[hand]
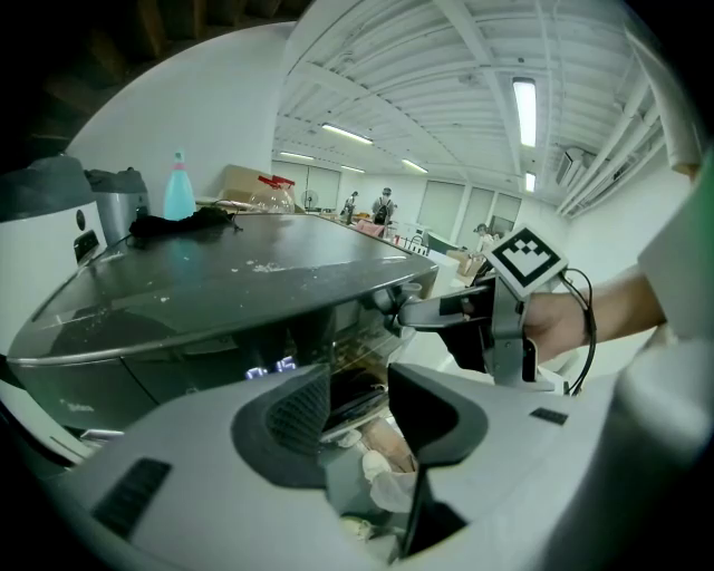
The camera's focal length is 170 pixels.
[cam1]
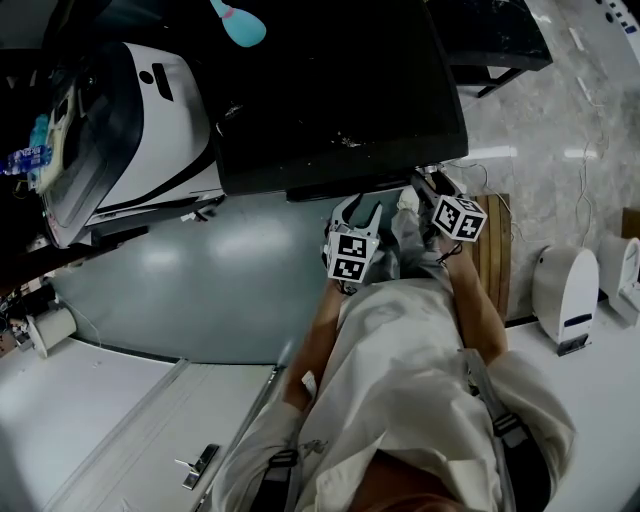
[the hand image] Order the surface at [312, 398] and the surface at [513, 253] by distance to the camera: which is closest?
surface at [312, 398]
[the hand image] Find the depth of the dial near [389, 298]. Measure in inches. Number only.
7.5
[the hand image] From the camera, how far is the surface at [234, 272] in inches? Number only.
5.6
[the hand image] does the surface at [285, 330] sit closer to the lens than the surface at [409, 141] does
yes
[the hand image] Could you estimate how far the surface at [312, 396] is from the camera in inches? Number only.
3.6
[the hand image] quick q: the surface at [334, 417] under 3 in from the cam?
no
